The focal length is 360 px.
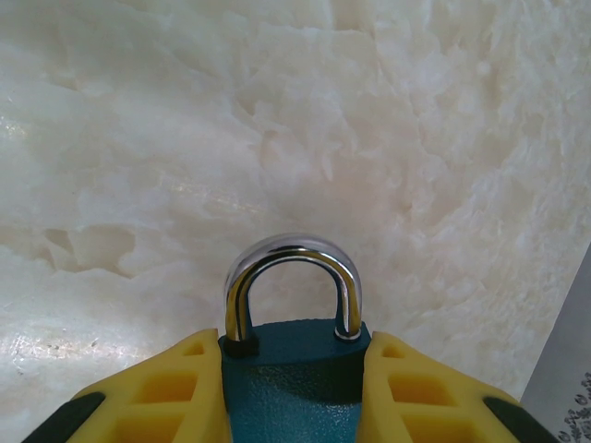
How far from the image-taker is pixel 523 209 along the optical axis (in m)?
0.381

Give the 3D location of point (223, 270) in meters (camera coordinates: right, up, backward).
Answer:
(-0.040, -0.028, -0.220)

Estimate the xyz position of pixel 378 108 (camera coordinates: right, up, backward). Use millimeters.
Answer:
(61, 79, -248)

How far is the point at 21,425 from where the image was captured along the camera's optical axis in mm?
184

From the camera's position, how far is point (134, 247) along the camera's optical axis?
0.623 feet

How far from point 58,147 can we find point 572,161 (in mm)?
496

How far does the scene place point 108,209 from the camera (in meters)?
0.179

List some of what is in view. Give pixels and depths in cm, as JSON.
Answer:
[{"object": "chrome shackle", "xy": [294, 251], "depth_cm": 7.9}, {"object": "teal padlock", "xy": [295, 378], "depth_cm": 8.3}]

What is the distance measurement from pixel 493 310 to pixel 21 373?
1.407 ft

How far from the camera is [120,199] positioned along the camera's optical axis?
0.592 ft

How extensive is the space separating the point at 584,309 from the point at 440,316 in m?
0.345

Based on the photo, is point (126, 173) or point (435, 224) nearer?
point (126, 173)

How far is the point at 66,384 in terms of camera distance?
190 mm

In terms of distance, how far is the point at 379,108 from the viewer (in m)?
0.249

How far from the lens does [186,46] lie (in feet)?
0.582

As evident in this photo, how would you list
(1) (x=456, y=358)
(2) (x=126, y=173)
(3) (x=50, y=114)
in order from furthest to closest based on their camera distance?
(1) (x=456, y=358), (2) (x=126, y=173), (3) (x=50, y=114)

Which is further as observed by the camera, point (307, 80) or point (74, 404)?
point (307, 80)

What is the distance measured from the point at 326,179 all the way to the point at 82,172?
14.1 centimetres
